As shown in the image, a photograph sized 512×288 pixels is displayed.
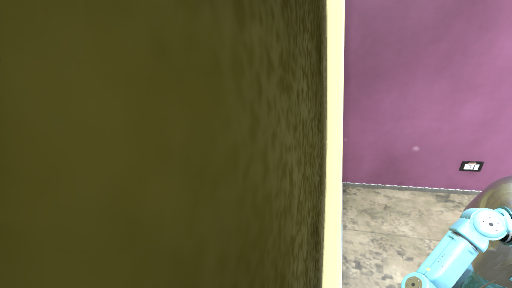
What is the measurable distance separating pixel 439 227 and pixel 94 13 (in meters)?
2.398

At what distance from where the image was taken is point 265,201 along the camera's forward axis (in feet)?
1.123

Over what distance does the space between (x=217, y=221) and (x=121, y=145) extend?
118mm

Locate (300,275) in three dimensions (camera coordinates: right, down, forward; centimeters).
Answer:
(11.9, 35.1, 65.0)

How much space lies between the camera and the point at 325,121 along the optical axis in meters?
1.479

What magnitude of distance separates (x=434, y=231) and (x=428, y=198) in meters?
0.328

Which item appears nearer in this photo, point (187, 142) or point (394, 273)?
point (187, 142)

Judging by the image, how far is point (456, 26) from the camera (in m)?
1.386

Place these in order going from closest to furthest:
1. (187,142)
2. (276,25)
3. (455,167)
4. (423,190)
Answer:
1. (187,142)
2. (276,25)
3. (455,167)
4. (423,190)

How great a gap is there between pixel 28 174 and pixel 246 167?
202mm

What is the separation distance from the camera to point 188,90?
16.9 centimetres

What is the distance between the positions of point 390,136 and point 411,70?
0.535 metres

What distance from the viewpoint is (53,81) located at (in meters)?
0.090

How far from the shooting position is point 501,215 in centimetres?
76.0

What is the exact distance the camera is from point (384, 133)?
1914 mm

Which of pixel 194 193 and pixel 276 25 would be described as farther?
pixel 276 25

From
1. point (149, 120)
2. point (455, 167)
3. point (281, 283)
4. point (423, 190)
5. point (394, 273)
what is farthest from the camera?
point (423, 190)

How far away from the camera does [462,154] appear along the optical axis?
184.2 cm

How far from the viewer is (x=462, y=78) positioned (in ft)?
5.037

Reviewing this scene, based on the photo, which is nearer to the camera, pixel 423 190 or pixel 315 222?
pixel 315 222

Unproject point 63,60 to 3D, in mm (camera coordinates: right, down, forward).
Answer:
(-74, -32, 93)

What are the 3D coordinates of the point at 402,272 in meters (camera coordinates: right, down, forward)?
(1.003, 0.880, 1.667)

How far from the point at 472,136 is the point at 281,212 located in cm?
199.6
